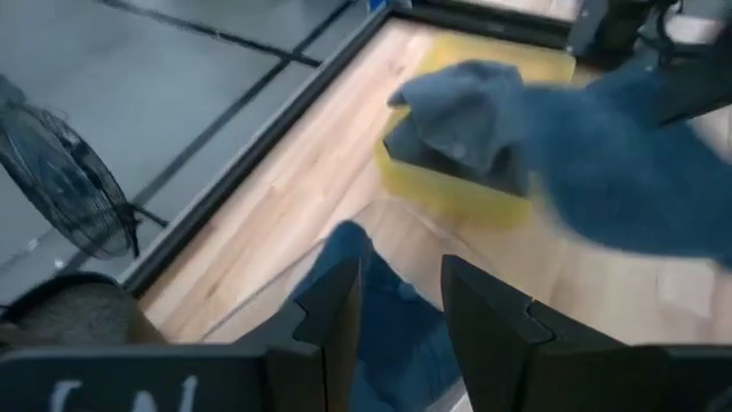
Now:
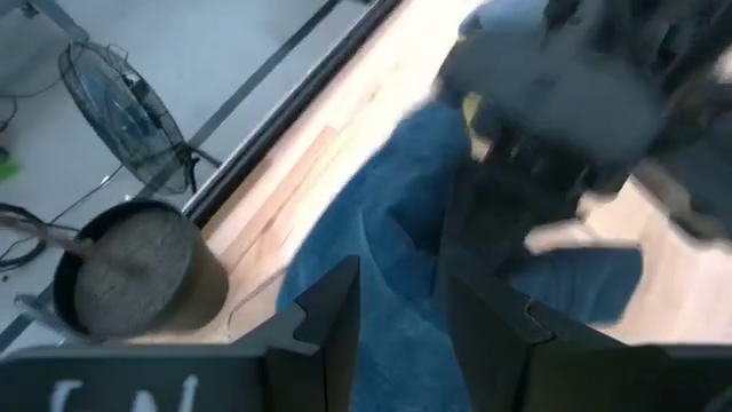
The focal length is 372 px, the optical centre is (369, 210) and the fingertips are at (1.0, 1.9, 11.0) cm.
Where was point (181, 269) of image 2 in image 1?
[118, 342]
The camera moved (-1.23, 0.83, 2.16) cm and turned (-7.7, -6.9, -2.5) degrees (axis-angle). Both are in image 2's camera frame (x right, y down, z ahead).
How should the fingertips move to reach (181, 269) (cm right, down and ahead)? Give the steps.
Match in image 1: (118, 342)
Lens distortion: small
Without the rotation = (118, 342) rotated by (7.7, 6.9, 2.5) degrees = (182, 272)
Shift in y = 272 - 269 = 3 px, too small to triangulate
Depth by eye ~ 30.0 cm
Right of the camera = (x - centre x) * depth / focal length = (181 - 369) * 30.0 / 372 = -15.2 cm
Down from the camera = (y - centre y) * depth / focal length = (269 - 210) * 30.0 / 372 = 4.8 cm
Offset = (right, down, depth) - fingertips = (-15.2, 4.8, 30.0) - (1.0, 1.9, 11.0) = (-16.2, 2.9, 19.0) cm
Would the fingertips close on that exact spot? no
